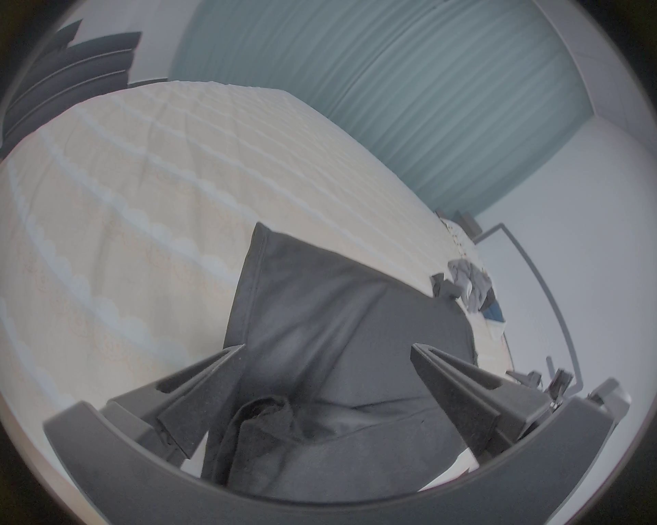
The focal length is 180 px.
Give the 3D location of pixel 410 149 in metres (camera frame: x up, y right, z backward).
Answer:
(0.938, 0.697, -1.236)

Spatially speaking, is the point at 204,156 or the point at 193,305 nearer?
the point at 193,305

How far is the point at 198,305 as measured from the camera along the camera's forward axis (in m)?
0.115

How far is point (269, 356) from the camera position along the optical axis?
4.85 inches

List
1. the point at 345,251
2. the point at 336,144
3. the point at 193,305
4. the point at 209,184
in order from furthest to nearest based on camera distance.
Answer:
1. the point at 336,144
2. the point at 345,251
3. the point at 209,184
4. the point at 193,305

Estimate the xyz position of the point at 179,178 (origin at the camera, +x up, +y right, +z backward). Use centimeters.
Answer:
(9.2, -16.3, -14.9)

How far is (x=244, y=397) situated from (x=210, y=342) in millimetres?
45

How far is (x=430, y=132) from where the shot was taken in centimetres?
110.5

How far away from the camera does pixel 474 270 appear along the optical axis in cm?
59.3

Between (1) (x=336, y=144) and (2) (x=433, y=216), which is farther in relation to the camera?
(2) (x=433, y=216)

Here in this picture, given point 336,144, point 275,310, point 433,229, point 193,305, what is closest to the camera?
point 193,305

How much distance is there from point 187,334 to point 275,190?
0.206m

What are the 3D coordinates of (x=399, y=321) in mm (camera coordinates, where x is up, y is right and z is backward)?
(-83, 104, -235)

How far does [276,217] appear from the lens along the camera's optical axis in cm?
21.2

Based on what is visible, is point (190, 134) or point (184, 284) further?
point (190, 134)

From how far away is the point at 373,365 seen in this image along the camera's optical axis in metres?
0.170

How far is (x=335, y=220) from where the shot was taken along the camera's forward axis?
0.943ft

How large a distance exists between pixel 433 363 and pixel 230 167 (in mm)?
286

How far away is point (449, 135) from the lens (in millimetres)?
1083

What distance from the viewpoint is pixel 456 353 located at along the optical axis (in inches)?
11.97

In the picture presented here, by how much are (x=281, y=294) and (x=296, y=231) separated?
94mm

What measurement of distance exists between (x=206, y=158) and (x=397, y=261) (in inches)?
14.60

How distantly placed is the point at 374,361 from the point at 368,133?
1.551m
